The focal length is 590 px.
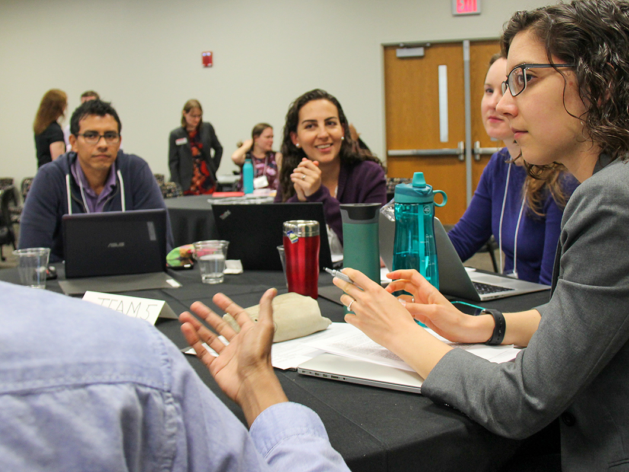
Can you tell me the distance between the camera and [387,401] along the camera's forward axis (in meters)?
0.92

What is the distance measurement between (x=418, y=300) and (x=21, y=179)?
331 inches

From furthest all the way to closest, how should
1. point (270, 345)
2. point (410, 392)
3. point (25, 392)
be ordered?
point (410, 392) → point (270, 345) → point (25, 392)

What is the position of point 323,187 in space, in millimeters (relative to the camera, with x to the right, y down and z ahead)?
(37, -200, 2409)

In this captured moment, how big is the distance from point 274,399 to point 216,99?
6889 mm

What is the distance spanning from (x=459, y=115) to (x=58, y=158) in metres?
4.99

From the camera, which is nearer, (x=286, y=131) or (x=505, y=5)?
(x=286, y=131)

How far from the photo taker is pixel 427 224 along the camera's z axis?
4.36 ft

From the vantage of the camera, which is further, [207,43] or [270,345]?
[207,43]

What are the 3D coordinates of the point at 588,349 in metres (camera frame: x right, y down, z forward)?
(0.38, 0.16, 0.81)

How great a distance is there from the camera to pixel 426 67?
657 cm

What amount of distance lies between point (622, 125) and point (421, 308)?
1.51ft

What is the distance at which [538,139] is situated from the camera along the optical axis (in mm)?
1043

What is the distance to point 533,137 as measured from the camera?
1.05 m

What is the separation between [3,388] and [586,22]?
1.00 m

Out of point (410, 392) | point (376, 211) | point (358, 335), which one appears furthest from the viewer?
point (376, 211)

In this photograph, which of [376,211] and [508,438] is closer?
[508,438]

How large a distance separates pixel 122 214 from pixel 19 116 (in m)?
7.52

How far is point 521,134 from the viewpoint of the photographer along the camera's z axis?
110 centimetres

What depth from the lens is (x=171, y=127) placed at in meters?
7.46

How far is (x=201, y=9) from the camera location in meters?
7.10

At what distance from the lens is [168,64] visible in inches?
289

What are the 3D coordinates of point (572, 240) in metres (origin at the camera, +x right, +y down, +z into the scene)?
(0.38, 0.01, 0.87)
